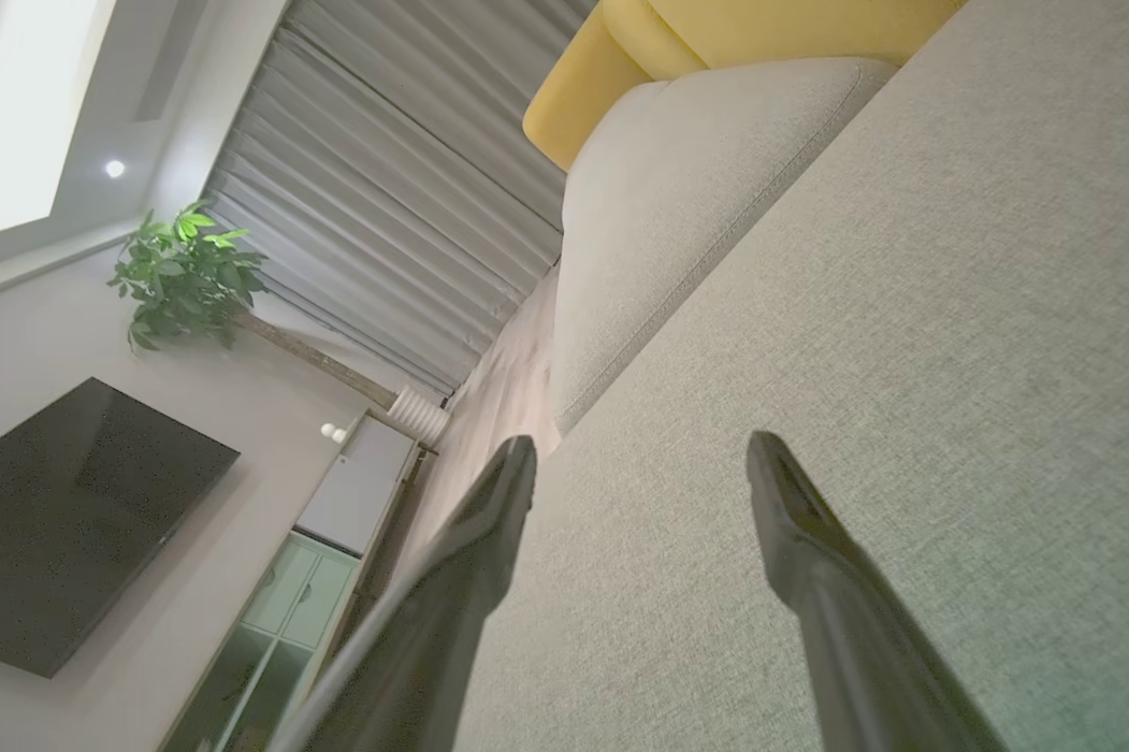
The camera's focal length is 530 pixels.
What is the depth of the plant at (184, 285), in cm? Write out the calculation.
True size: about 76.7 cm
Edges: (147, 349), (218, 228)
Apparent size = sqrt((218 - 147)^2 + (349 - 228)^2) = 140 px
Depth = focal length * true size / apparent size = 530 * 76.7 / 140 = 290.4 cm
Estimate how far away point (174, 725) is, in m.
1.685
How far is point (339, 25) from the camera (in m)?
2.970
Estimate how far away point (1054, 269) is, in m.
0.171
